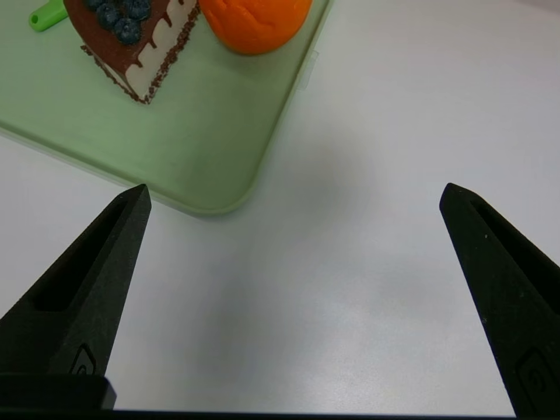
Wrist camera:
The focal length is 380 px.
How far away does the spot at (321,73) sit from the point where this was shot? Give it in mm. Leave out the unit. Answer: 274
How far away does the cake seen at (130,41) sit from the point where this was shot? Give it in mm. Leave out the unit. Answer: 225
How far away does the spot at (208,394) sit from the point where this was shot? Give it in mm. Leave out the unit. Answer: 250
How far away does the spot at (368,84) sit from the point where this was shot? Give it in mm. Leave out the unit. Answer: 272
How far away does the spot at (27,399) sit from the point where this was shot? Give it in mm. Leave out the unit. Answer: 52
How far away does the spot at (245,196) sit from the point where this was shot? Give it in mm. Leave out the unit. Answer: 262
